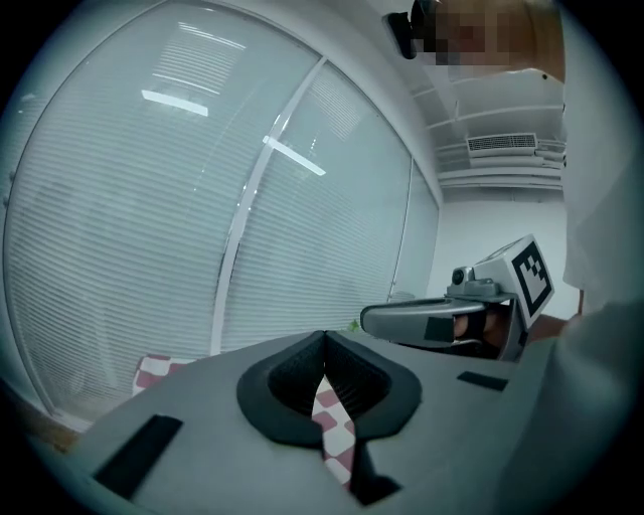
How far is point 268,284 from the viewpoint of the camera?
55.0cm

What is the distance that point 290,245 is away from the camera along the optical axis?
591 millimetres

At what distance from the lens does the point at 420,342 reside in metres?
0.10

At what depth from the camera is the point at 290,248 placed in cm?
59.2

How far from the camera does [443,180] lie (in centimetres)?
176.0

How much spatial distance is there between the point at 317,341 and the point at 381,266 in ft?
3.19

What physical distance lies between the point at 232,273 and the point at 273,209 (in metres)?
0.27

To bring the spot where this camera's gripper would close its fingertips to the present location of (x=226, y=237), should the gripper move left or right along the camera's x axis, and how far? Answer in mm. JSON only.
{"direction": "left", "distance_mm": 322}

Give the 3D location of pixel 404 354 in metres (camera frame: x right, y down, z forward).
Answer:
(0.040, 0.049, 0.063)

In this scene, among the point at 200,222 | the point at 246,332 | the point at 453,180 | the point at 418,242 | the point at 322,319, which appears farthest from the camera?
the point at 453,180

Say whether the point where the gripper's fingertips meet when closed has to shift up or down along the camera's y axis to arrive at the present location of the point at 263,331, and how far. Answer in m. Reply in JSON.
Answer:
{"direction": "down", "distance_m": 0.246}

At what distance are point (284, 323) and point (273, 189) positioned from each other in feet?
1.77

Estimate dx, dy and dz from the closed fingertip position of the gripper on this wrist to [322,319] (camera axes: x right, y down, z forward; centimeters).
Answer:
(-1.1, 25.9, 60.9)

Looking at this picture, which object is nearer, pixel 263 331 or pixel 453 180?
pixel 263 331

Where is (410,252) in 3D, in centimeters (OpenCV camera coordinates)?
(77.1, -3.2, 123.7)

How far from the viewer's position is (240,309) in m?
0.49

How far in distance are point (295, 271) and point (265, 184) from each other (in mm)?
355

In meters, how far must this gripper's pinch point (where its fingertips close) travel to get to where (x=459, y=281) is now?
0.15

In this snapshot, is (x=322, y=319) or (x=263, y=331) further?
(x=322, y=319)

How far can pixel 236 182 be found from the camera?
441 millimetres

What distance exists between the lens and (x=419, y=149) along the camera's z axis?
1.33 metres

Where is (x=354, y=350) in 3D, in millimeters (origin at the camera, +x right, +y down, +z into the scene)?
(18, 53, 76)

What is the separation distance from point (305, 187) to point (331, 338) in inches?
24.41

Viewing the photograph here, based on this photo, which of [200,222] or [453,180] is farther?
[453,180]

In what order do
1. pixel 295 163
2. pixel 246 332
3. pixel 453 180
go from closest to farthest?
pixel 246 332, pixel 295 163, pixel 453 180

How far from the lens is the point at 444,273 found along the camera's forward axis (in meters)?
1.66

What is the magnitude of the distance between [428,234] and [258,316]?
182.9 centimetres
